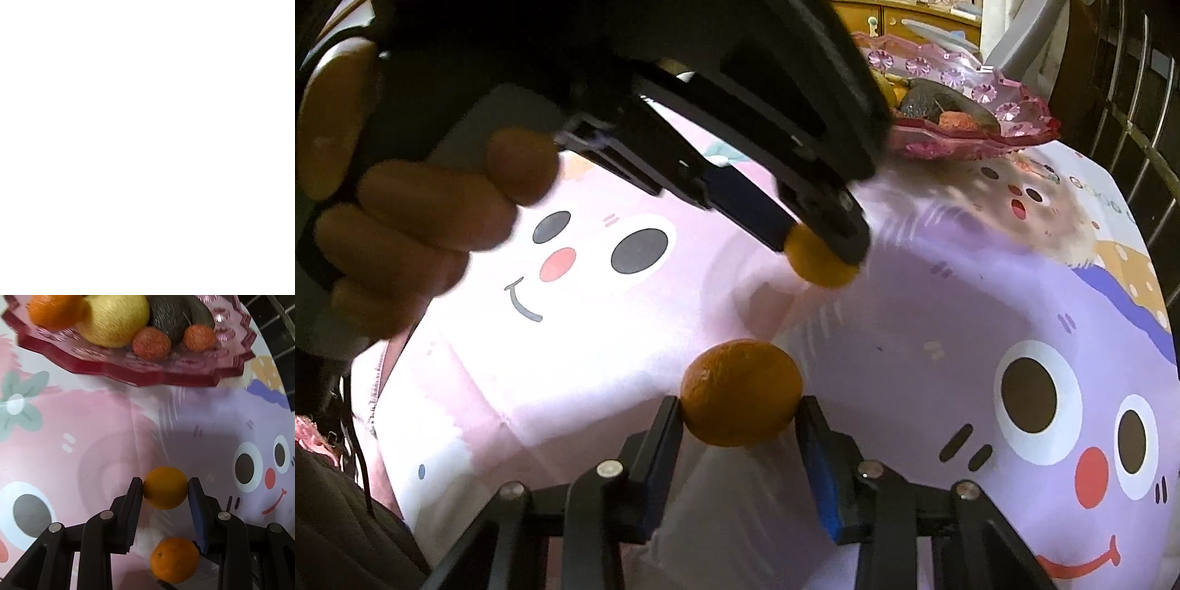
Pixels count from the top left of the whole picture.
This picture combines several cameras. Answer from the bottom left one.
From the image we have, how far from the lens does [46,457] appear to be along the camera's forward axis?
0.132 meters

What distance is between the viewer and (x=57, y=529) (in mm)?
68

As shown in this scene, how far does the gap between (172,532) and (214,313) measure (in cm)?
26.8

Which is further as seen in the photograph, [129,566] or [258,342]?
[258,342]

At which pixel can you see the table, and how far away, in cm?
(107, 430), 15.2 cm

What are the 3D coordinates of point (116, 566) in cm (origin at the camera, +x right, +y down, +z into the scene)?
(-3.2, 11.9, 13.5)

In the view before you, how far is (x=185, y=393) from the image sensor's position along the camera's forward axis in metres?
0.182

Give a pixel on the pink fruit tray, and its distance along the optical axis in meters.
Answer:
(164,371), 0.099 meters

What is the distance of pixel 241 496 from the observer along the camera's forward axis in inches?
7.43

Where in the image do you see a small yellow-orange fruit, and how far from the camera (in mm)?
(165, 488), 111 mm

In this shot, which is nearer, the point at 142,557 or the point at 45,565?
the point at 45,565

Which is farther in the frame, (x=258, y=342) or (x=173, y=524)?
(x=258, y=342)

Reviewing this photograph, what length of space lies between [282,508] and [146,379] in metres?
0.301

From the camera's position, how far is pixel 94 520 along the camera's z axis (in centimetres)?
7.5

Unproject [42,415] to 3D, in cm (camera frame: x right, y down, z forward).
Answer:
(-9.4, -2.3, 13.5)

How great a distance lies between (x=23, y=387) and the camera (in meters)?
0.130

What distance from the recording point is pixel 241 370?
0.119 metres

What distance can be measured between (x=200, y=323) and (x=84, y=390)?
0.439 ft

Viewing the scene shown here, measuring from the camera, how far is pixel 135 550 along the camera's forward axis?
0.469ft

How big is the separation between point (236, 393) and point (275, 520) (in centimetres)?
21.6
